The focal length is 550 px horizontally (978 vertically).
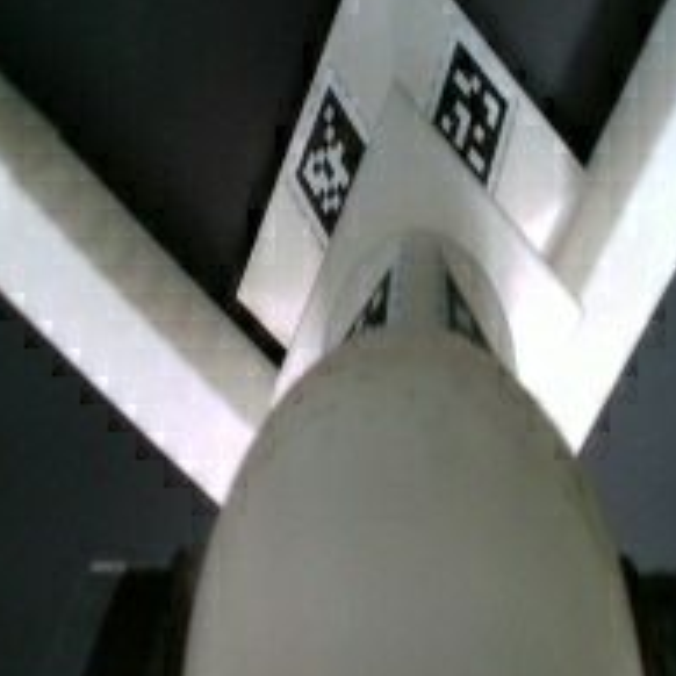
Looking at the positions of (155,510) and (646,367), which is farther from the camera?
(155,510)

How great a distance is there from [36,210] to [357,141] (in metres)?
0.095

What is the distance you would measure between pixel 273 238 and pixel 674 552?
0.174 metres

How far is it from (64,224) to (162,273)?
0.102 feet

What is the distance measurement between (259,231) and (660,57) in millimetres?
130

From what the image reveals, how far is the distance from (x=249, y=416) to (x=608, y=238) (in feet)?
0.378

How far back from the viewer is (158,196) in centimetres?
19.4

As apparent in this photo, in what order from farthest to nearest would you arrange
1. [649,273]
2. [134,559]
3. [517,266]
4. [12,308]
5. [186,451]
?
[134,559]
[12,308]
[186,451]
[649,273]
[517,266]

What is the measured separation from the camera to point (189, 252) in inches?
7.80

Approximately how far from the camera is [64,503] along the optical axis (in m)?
0.224

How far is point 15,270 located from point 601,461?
0.673 feet

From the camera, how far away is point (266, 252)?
186 millimetres

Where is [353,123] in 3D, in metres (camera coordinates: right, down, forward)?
(0.005, -0.037, 0.170)

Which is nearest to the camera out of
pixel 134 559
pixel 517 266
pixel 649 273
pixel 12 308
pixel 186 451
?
pixel 517 266

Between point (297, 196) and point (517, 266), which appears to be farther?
point (297, 196)

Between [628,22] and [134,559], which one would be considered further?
[134,559]

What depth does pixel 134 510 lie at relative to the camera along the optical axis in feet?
0.733

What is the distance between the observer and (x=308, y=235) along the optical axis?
180mm

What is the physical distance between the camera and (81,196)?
0.182 m

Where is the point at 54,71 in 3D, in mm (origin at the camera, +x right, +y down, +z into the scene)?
(-94, -50, 186)

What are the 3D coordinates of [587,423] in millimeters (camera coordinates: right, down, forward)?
(79, 15, 172)

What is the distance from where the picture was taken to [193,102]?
18.6cm

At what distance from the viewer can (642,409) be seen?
20.4 cm
